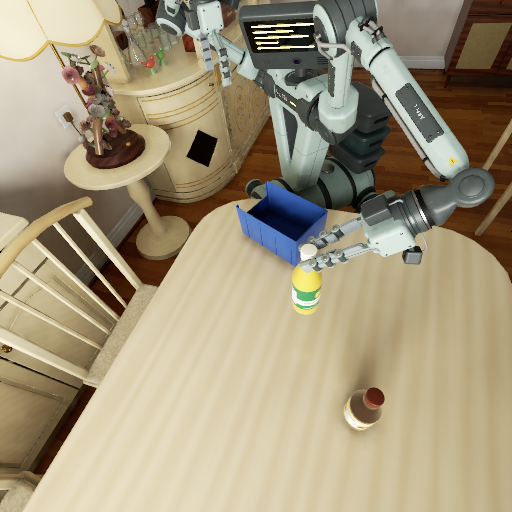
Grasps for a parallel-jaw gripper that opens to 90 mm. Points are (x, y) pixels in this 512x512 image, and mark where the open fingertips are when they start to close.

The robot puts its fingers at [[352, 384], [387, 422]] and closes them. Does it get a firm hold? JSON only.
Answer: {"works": true}

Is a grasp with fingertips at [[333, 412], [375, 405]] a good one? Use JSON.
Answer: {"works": false, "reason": "finger_hits_object"}

